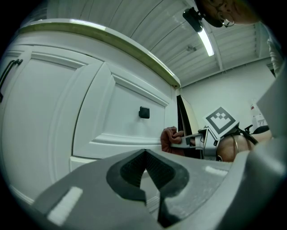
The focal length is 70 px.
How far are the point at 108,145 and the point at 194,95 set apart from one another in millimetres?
2914

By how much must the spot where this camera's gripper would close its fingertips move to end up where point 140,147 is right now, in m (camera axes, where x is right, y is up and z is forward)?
(-0.015, -0.031, 0.053)

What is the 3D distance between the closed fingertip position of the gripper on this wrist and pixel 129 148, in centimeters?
5.9

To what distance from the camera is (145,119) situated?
0.640 ft

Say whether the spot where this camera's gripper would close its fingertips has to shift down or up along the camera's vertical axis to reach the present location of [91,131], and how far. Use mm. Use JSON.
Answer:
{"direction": "up", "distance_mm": 22}

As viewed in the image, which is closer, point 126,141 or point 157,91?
point 126,141

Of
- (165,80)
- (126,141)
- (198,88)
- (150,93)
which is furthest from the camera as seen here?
(198,88)

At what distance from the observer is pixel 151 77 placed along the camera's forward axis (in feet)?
0.78

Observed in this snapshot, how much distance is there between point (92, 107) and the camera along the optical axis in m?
0.11

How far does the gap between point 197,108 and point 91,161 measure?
2.74m

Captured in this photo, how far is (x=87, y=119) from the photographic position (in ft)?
0.35

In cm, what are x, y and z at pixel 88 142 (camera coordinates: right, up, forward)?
(-10.1, -5.2, 9.9)

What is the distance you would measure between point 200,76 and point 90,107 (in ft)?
10.61

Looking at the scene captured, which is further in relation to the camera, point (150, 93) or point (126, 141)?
point (150, 93)

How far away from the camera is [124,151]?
13.6 centimetres

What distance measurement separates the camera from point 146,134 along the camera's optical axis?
0.614 ft

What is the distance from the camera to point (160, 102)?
0.783ft

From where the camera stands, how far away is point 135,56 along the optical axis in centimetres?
20.1

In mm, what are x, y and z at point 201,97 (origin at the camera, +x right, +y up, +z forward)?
(2043, 622, 1908)

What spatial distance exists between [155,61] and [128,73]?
5.17 inches

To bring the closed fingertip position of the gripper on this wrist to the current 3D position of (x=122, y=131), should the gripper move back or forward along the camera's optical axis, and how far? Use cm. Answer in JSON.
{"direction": "forward", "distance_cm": 3.9}

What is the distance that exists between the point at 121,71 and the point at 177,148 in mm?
272

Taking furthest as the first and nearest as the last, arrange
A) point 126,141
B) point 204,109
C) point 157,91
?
point 204,109 > point 157,91 > point 126,141

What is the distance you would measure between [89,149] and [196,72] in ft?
10.38

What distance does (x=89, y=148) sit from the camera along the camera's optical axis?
98 millimetres

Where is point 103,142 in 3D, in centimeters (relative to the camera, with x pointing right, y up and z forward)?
(-7.9, -5.4, 11.6)

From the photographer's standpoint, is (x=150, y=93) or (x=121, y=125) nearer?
(x=121, y=125)
